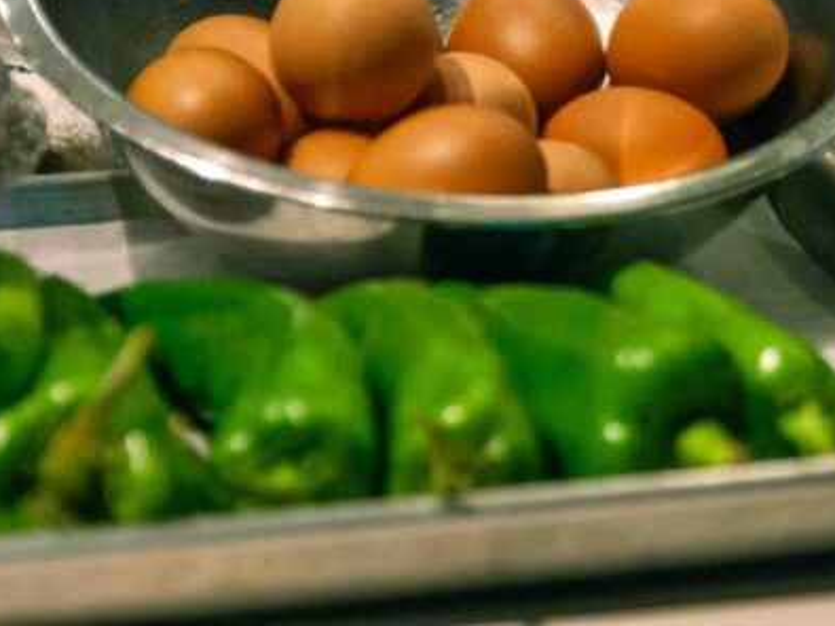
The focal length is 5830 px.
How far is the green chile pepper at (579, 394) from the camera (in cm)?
155.0
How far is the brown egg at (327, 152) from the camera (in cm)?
167.9
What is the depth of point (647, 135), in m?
1.705
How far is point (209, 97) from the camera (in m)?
1.675
